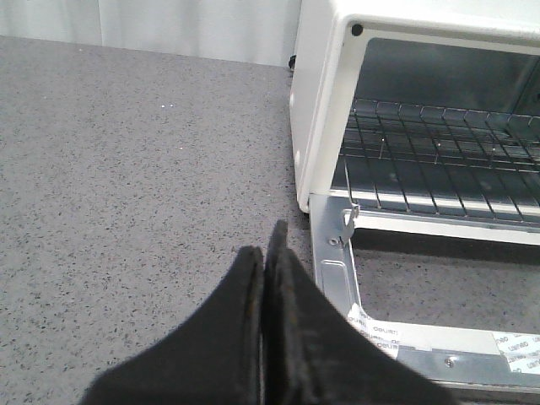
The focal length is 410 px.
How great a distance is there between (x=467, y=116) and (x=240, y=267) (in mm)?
507

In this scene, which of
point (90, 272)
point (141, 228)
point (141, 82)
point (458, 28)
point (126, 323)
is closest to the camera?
point (458, 28)

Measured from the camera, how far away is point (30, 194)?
39.4cm

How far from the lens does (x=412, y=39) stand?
11.22 inches

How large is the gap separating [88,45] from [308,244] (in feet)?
1.737

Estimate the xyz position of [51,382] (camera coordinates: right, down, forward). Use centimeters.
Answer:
(-13.8, 12.5, 26.3)

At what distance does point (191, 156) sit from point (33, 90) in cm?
25.2

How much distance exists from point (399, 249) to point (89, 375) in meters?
0.270

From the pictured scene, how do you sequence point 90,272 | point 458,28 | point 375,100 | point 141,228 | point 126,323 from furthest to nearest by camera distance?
point 375,100, point 141,228, point 90,272, point 126,323, point 458,28

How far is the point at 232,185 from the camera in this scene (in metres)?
0.436

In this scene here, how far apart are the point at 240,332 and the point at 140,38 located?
2.261 ft

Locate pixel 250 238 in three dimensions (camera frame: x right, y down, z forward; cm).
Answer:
(-1.9, 5.0, 37.8)

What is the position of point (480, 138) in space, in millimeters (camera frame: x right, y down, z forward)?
(258, -55, 512)

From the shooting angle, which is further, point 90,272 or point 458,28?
point 90,272

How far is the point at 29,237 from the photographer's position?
35.3cm

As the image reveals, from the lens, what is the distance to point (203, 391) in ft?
0.175

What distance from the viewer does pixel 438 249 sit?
1.280ft

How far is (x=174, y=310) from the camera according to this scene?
12.29 inches

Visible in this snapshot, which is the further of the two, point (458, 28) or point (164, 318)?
point (164, 318)

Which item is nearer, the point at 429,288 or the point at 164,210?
the point at 429,288

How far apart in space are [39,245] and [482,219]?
0.381m

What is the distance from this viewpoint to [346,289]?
0.977 ft

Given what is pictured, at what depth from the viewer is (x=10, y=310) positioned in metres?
0.299
